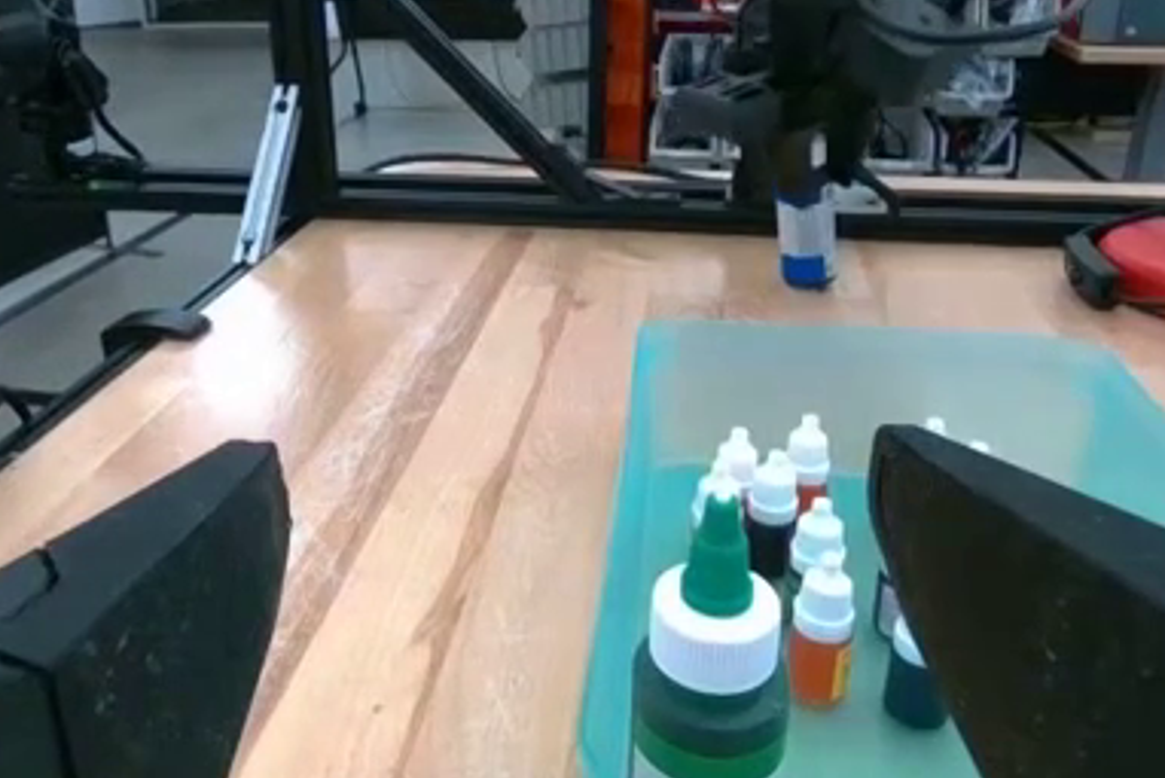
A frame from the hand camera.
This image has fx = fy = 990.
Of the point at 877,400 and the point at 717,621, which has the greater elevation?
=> point at 717,621
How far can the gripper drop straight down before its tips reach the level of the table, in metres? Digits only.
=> 0.182
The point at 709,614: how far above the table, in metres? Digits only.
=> 0.093
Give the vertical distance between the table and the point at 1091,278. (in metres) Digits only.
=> 0.016
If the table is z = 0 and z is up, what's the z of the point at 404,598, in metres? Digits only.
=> 0.000
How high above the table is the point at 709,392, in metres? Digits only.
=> 0.042
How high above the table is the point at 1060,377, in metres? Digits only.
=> 0.059
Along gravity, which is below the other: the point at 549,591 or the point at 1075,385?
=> point at 549,591
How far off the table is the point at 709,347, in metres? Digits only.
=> 0.063
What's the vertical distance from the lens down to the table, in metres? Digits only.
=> 0.241
